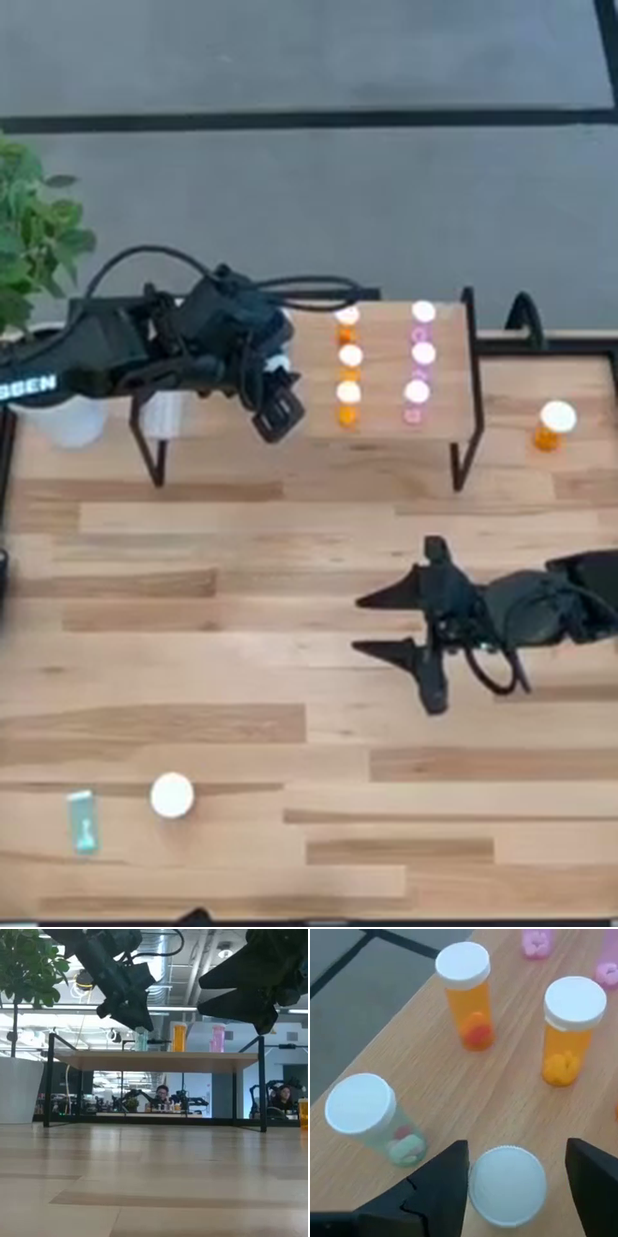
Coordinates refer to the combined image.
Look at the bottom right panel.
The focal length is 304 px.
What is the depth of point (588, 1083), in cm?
18.0
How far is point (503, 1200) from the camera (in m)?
0.097
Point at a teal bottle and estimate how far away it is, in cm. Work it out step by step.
Position in the image: (506, 1187)
Edge pixels: (507, 1145), (507, 1228)
Size in pixels = 1228 − 1145 = 83 px
Real size ≈ 2.6 cm
Distance = focal length × real size / size in pixels = 304 × 2.6 / 83 = 9.5 cm
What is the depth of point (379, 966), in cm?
162.2
